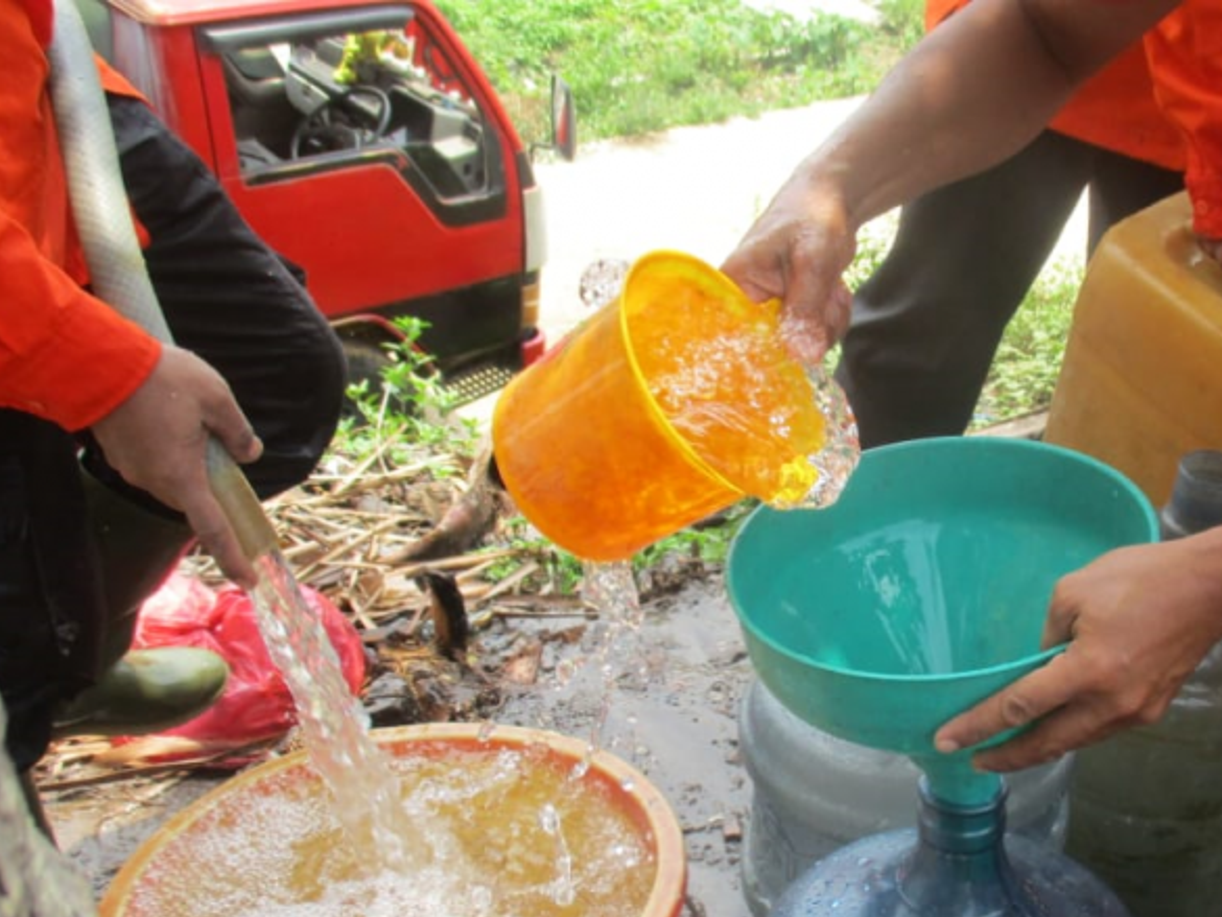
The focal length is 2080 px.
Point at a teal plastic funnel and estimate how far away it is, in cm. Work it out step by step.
Pixel: (924, 588)
Opposite edges: (765, 684), (1120, 475)
Size in the image = √((1120 − 765)² + (684 − 475)²) = 412 px
Physical size ≈ 26.4 cm
Distance = focal length × physical size ÷ size in the image = 2080 × 26.4 ÷ 412 = 133.3 cm
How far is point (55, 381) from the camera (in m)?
1.326
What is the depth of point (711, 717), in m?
1.963
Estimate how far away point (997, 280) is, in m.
2.017
